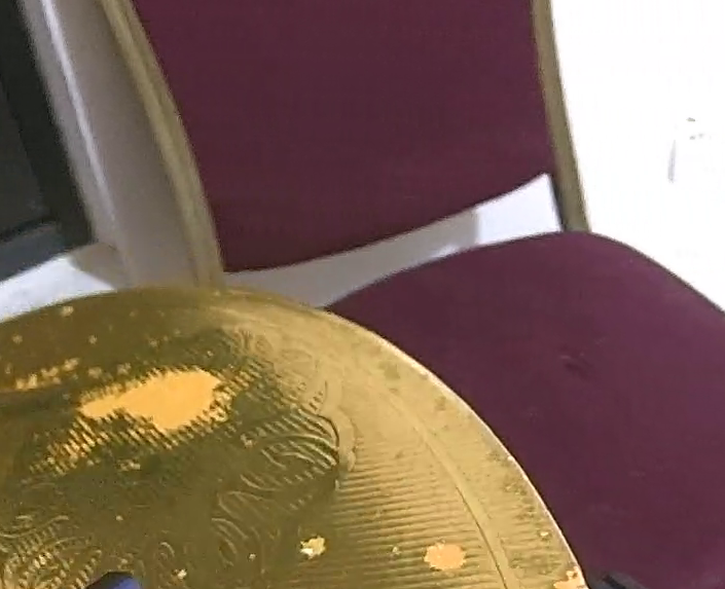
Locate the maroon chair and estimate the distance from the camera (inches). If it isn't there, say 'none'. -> (451,176), 27 inches
